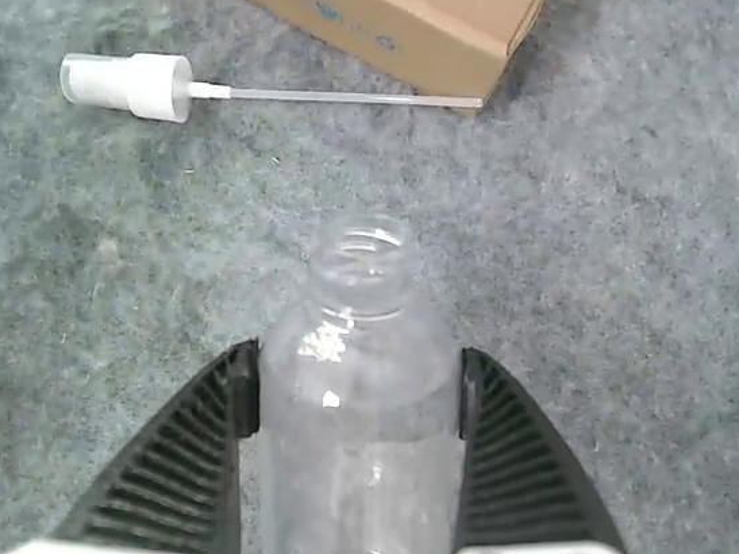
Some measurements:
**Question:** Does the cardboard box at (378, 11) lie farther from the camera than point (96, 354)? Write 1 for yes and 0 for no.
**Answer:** 0

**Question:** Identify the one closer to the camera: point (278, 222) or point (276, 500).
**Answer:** Point (276, 500).

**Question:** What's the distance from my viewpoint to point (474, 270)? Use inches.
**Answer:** 9.2 in.

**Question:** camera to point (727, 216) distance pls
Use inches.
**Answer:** 9.4 in.

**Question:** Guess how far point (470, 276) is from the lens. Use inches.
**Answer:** 9.2 in.

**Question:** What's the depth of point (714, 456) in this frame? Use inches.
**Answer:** 9.1 in.

